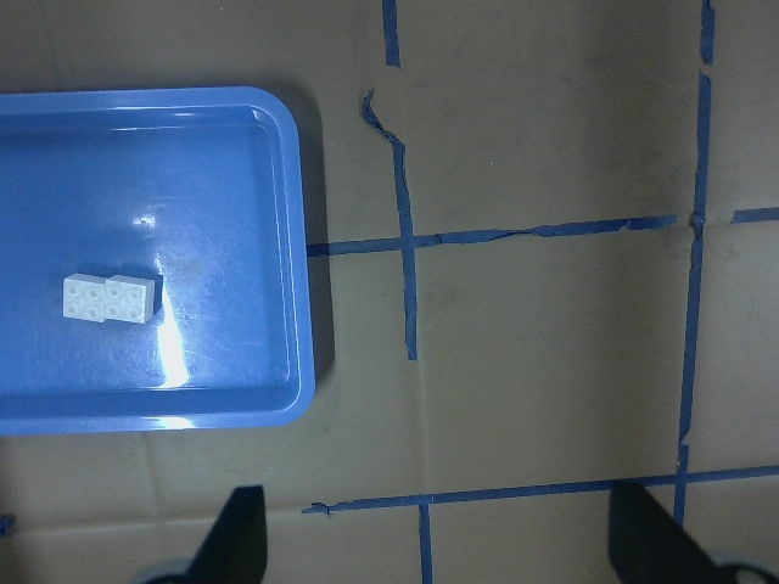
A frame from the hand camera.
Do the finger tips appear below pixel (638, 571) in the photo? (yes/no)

No.

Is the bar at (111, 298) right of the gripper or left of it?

To reach the bar at (111, 298), the hand has to go left.

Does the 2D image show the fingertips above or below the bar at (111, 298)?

The fingertips appear below the bar at (111, 298) in the 2D image.

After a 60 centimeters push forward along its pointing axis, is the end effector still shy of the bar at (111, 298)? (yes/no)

no

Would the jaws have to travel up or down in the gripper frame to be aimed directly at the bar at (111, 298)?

To aim directly at the bar at (111, 298), the end effector must shift, in its own frame, up.

